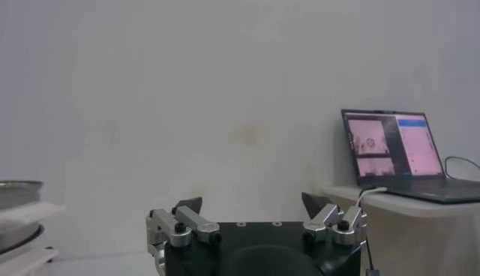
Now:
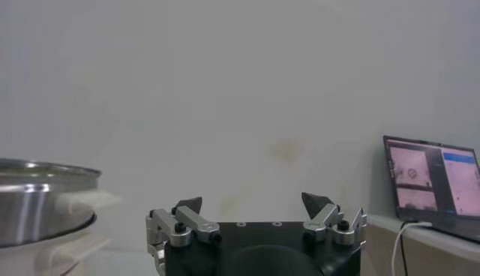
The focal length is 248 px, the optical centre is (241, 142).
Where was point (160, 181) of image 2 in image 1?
[123, 182]
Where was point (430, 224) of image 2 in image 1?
[386, 189]
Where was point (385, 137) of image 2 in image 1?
[343, 111]
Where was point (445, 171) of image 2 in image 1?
[400, 137]
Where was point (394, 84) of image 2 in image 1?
[348, 58]
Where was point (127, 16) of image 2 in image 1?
[61, 12]
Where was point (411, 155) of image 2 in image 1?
[368, 125]
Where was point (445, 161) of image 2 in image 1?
[400, 127]
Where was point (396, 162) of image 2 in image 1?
[355, 134]
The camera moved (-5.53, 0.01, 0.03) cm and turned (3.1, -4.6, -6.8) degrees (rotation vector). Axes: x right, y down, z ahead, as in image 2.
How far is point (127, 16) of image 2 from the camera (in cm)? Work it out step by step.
Match in image 1: (61, 12)
Lens distortion: small
Without the rotation = (61, 12) rotated by (-3.1, 4.6, 6.8) degrees = (108, 17)
Disparity in x = 108 − 127 = -19 px
Pixels from centre = 108 − 241 = -133 px
Depth = (focal length × move right − pixels from centre × move ahead) ÷ disparity = (248 × (-5.53) − (-133) × 0.03) ÷ (-19) = (-1371.44 − (-3.99)) ÷ (-19) = -1367.45 ÷ (-19) = 72.0 cm
